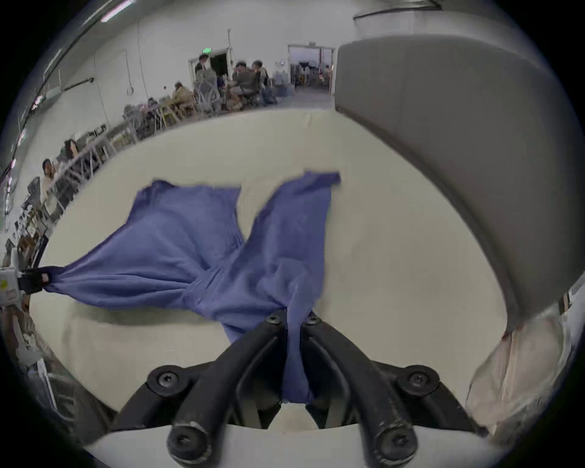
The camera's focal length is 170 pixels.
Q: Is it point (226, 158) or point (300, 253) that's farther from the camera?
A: Point (226, 158)
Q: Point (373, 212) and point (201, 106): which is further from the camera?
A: Point (201, 106)
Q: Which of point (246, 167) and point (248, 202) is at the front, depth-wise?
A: Point (248, 202)
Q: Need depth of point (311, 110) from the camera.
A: 0.955 m
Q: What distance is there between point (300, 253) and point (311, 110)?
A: 1.100 m
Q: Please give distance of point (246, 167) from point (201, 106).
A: 3.672 m
